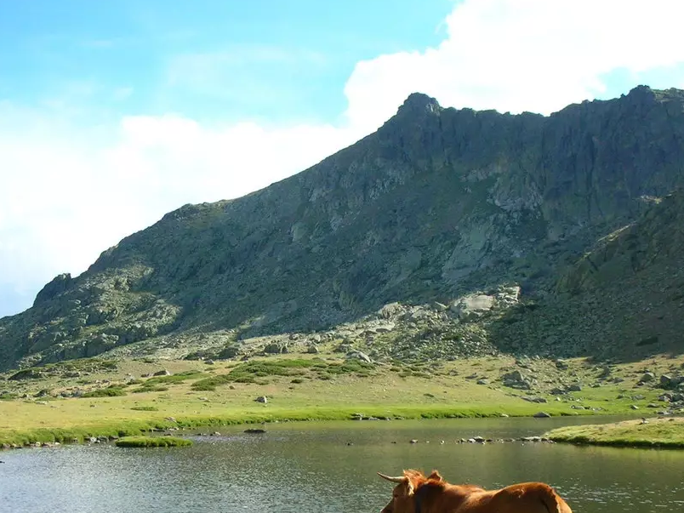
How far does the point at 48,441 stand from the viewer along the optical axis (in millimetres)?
74679

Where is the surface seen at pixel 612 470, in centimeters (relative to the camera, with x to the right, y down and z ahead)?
(1779, 1420, 5039)

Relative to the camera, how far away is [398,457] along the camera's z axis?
198ft

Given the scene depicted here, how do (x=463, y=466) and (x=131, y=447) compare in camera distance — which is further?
(x=131, y=447)

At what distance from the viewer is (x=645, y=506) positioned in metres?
37.5

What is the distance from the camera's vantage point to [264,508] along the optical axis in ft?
128

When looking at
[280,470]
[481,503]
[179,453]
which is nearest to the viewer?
[481,503]

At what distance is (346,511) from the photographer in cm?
3769

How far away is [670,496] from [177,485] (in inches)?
1131

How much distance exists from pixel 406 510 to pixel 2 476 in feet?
133

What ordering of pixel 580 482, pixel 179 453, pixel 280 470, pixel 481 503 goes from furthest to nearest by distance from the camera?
1. pixel 179 453
2. pixel 280 470
3. pixel 580 482
4. pixel 481 503

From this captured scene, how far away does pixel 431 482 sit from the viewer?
20445 mm

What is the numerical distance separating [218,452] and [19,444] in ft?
67.7

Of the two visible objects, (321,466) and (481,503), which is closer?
(481,503)

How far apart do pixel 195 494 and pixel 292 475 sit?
28.4 ft

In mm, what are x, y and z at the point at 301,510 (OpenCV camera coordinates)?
(-2078, 12945, 38301)

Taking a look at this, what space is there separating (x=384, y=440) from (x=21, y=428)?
38191mm

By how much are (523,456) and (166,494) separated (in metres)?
29.7

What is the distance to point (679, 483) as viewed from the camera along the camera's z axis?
145 ft

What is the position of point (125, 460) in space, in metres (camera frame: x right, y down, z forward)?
(-17.69, 16.72, 60.86)

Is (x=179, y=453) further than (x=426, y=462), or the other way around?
(x=179, y=453)

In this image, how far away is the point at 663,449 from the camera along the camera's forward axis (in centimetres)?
6233

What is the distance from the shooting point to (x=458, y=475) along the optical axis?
159 ft
